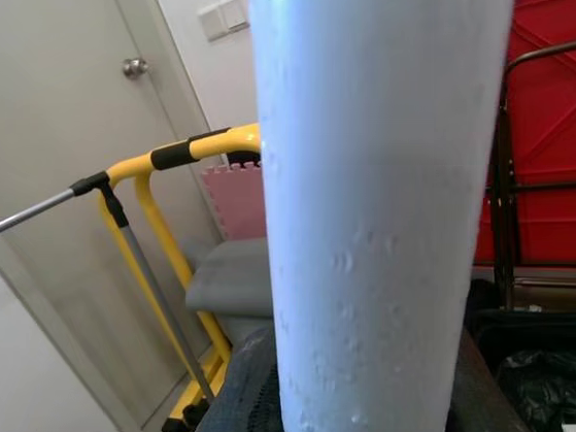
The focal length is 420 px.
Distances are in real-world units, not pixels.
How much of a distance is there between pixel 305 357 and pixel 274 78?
41mm

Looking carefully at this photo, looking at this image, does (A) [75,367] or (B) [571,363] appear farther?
(A) [75,367]

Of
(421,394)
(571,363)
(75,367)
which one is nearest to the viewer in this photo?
(421,394)

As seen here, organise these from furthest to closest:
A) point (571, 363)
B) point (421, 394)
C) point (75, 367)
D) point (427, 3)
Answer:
point (75, 367)
point (571, 363)
point (421, 394)
point (427, 3)

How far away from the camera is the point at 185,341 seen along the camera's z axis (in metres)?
0.960

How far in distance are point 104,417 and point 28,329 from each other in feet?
1.002

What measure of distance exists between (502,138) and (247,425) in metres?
0.955

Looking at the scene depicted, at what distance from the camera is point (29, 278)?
3.018ft

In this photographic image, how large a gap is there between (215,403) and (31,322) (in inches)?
40.45

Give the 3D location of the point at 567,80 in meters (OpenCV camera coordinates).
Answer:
(0.547, -0.264, 0.796)

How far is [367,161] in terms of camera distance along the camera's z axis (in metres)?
0.051

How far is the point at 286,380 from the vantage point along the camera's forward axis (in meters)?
0.068

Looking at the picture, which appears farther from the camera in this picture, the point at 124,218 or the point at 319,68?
the point at 124,218

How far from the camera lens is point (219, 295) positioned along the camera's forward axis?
1.065 meters

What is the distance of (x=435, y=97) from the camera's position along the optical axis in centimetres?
4.8

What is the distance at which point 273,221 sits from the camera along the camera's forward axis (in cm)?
6.1

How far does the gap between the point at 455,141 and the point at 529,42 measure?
92.6 cm

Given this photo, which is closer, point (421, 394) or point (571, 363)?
point (421, 394)

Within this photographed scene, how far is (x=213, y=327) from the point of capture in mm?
1210

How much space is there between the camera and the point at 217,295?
106.6cm

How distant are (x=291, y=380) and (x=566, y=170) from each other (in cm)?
101.4

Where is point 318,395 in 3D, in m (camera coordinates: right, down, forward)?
(0.005, 0.028, 0.065)

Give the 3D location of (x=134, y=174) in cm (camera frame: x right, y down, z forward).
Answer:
(-33.4, -9.0, 92.3)
